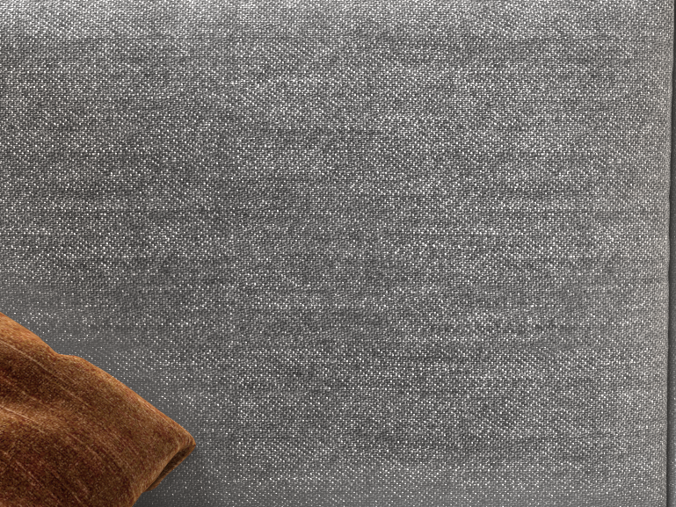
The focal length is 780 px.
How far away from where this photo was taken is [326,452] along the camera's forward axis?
1.18 metres

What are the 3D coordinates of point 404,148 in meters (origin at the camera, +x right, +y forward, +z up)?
(0.10, 1.16, 0.15)

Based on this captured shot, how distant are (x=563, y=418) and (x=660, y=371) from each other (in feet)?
0.56

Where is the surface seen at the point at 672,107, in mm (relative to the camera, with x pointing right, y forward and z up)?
(518, 1223, 226)

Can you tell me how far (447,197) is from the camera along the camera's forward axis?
1160mm

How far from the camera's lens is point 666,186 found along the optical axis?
3.94ft

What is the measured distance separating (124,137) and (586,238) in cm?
70

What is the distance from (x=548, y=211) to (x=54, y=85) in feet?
2.46

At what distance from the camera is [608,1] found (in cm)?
118

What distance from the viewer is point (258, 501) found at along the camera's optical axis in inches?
46.4

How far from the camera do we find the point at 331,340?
1.17 m

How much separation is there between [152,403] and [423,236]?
1.56 ft

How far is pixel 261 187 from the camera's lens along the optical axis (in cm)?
116

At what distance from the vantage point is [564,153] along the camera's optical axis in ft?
3.81

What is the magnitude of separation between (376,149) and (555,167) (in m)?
0.26

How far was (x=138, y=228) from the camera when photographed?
1.15 m

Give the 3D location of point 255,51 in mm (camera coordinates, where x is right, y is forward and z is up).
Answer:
(-123, 1166, 301)

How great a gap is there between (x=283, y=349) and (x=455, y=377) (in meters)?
0.26
